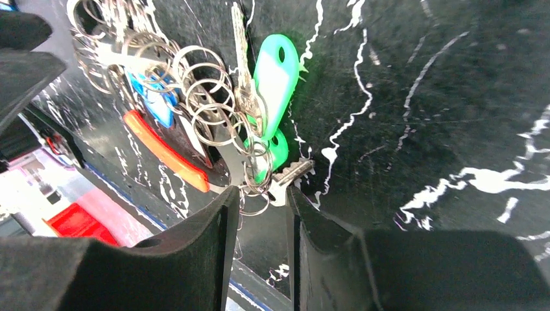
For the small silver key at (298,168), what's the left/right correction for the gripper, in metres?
right 0.019
